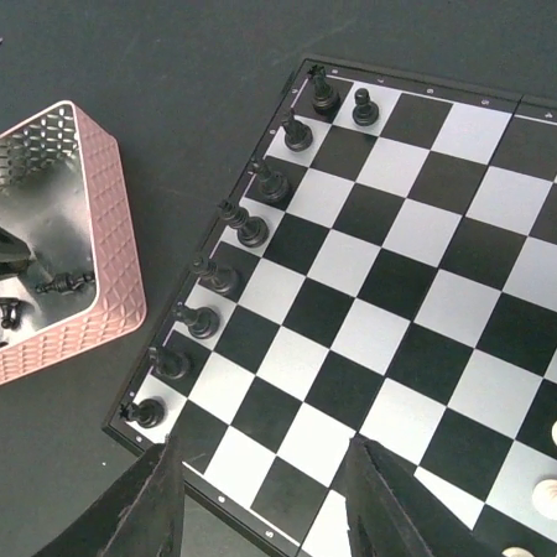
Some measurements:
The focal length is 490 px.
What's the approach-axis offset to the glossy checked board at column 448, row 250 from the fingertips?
about 16.9 centimetres
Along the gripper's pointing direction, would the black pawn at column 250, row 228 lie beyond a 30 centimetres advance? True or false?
false
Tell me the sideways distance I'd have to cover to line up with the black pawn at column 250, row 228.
0.6 centimetres left
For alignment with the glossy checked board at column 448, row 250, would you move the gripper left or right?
right
